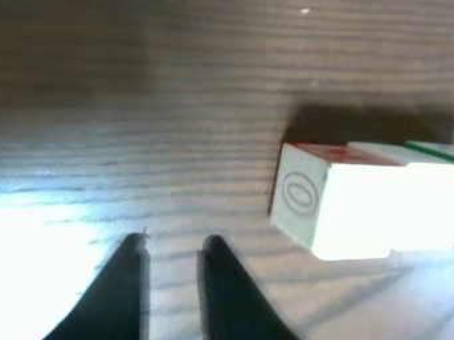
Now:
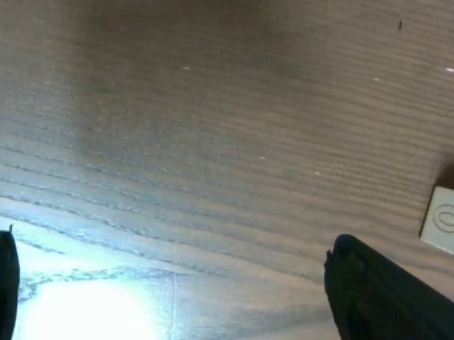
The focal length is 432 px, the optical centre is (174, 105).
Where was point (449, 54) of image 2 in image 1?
out of view
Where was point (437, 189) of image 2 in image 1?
[285, 148]
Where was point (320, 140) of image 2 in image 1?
[93, 116]
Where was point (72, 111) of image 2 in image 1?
out of view
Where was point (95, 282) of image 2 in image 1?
out of view
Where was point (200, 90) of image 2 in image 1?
out of view
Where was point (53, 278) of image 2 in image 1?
out of view
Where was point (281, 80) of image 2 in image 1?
out of view
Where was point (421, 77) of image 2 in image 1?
out of view
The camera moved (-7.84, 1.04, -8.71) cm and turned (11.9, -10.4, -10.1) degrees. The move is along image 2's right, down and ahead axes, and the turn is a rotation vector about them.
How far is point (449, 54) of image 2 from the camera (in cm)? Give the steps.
In image 1: out of view, so can't triangulate
Depth ≈ 23.0 cm
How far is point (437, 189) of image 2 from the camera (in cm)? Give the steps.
In image 1: (285, 148)
Lens distortion: small
Corrected for the turn = (285, 148) rotated by (-11.9, 10.4, 10.1) degrees = (363, 277)
Disparity in y = 277 - 189 = 88 px
Pixels from centre = 277 - 105 = 172 px
Depth = (focal length · move down - pixels from centre · move ahead) / disparity = (432 · 1.04 - 172 · (-8.71)) / 88 = (449.28 - (-1498.12)) / 88 = 1947.4 / 88 = 22.1 cm
